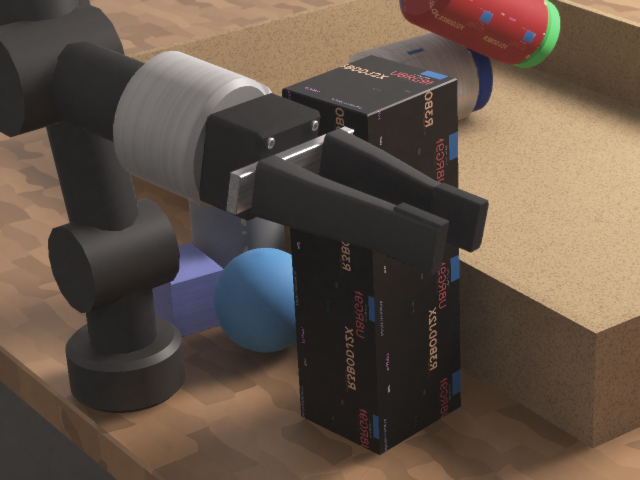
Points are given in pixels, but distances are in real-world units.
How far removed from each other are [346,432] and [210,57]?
54.3cm

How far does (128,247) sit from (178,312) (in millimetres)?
119

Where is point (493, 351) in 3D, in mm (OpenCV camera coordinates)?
(105, 68, 997)

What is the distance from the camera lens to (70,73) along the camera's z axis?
802 millimetres

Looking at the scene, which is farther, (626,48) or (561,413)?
(626,48)

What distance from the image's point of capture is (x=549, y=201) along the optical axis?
1245 millimetres

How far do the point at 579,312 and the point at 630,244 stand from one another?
0.11 meters

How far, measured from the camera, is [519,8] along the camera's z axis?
131.7 centimetres

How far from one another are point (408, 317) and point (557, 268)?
0.25 metres

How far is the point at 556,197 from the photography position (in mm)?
1251

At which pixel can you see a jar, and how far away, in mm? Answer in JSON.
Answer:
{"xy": [491, 26], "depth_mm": 1306}

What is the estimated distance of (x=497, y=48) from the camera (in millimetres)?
1329

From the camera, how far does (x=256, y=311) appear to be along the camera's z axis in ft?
3.35

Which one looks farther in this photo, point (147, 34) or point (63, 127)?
point (147, 34)

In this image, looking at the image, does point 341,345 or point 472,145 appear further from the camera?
point 472,145

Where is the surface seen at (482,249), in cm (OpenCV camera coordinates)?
(11.6, 0.7, 117.6)

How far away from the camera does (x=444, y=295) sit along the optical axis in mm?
945

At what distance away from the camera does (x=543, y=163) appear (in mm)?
1312

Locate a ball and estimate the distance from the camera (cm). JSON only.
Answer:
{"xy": [257, 300], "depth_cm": 102.1}
